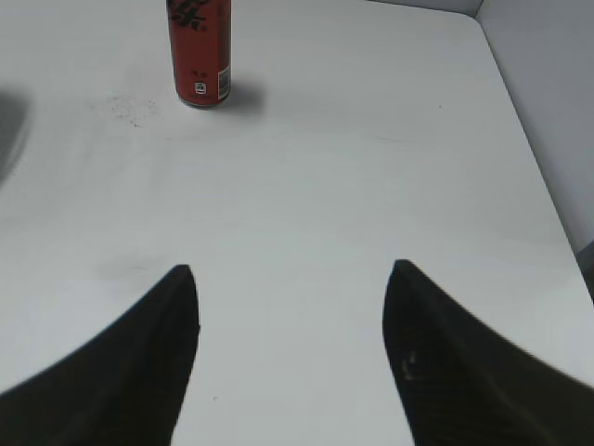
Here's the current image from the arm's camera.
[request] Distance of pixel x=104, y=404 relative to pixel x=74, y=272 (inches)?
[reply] 11.6 in
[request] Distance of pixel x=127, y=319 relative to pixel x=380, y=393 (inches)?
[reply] 9.9 in
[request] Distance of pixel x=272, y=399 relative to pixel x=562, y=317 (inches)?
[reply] 9.3 in
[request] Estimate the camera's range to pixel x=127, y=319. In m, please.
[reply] 0.092 m
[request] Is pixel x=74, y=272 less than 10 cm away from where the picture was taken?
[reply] no
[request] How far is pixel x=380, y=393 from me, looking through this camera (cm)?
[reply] 30.5 cm
